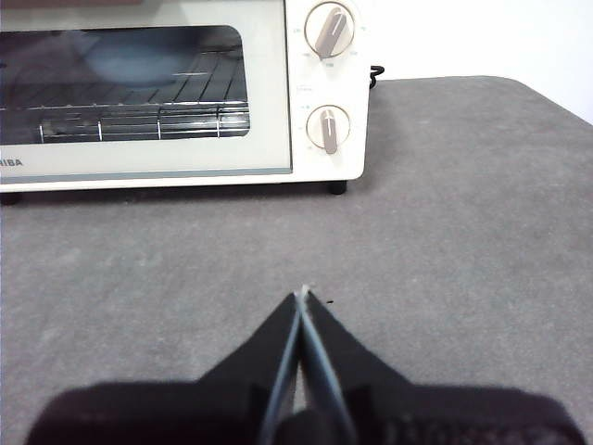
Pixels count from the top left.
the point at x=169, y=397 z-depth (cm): 5.5
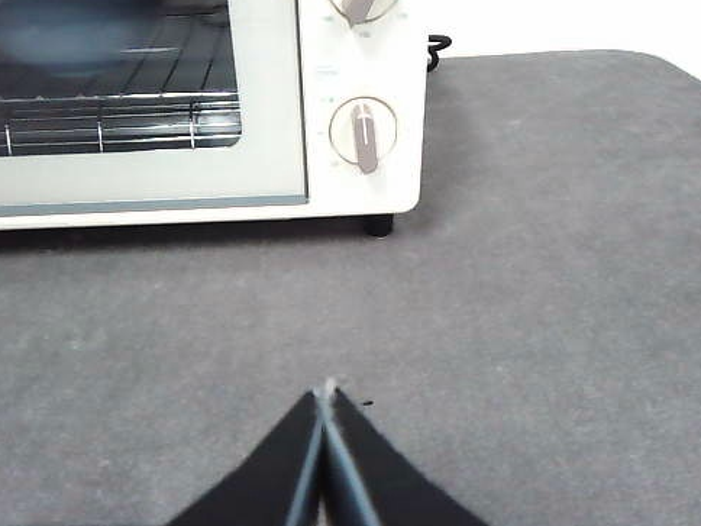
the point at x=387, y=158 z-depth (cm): 36.1
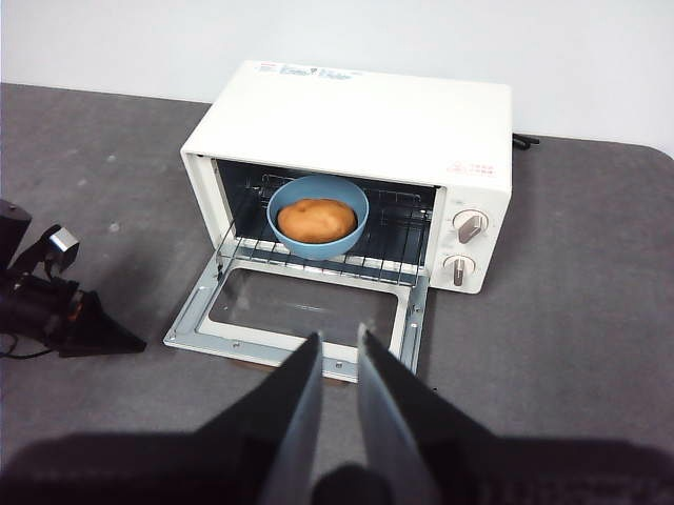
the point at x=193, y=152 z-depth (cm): 51.9
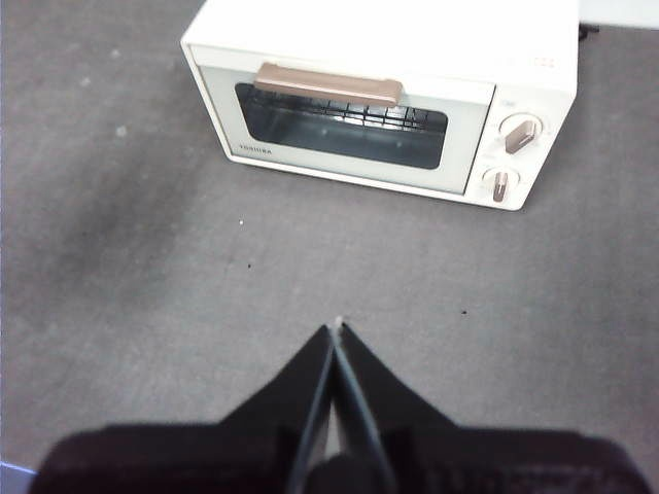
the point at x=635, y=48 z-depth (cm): 69.4
